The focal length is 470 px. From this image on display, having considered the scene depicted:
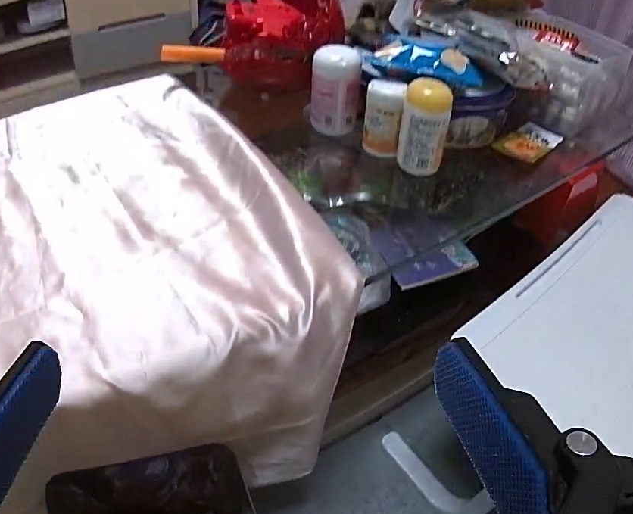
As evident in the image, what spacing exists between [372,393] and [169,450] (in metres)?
0.370

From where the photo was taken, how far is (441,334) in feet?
2.572

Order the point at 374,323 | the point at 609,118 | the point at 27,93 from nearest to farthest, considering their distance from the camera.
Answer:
the point at 374,323, the point at 609,118, the point at 27,93

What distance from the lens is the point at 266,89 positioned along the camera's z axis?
0.639 metres

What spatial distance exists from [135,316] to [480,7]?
672 millimetres

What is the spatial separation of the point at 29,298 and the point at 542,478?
39.3 cm

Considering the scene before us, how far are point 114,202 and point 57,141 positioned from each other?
19.0 centimetres

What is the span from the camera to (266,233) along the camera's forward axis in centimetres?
41.5

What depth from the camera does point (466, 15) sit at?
56.8 cm

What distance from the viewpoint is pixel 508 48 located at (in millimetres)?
507

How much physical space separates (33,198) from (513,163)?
58.8cm

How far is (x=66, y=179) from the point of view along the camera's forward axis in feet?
1.551

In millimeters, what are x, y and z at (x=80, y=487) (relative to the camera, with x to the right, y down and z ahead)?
(-225, 240, 385)

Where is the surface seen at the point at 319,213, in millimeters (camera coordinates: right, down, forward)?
(3, -45, 475)

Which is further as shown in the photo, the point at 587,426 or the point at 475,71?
the point at 475,71

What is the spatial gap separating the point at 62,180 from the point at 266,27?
0.360 meters

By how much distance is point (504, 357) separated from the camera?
49.2 cm

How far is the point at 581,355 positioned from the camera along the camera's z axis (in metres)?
0.495

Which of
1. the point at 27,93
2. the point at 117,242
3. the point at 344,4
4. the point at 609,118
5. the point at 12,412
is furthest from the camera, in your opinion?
the point at 27,93

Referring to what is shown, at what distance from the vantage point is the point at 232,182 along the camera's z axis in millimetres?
472

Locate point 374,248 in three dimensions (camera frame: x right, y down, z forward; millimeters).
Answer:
(55, -7, 436)

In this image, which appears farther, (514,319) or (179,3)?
(179,3)

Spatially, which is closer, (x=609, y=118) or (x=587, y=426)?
(x=587, y=426)
